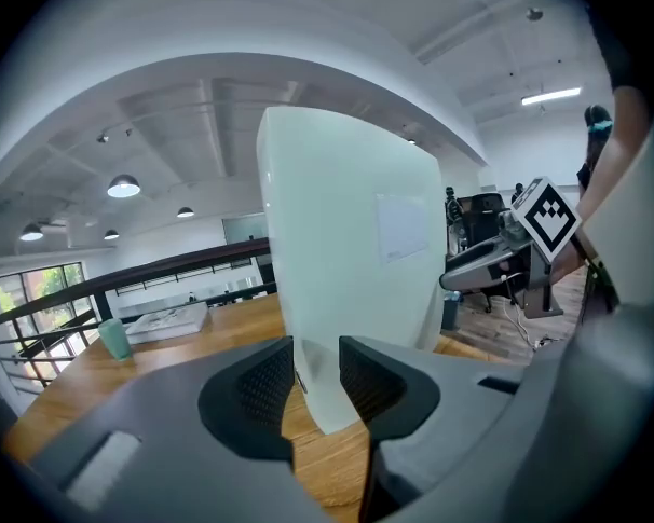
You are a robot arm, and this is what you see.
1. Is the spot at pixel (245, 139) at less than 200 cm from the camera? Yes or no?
no
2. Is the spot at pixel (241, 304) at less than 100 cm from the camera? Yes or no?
yes
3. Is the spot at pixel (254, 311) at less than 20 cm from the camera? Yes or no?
no
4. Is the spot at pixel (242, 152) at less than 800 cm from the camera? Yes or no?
yes
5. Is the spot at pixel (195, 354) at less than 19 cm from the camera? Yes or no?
no
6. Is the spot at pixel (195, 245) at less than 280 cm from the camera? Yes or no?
no
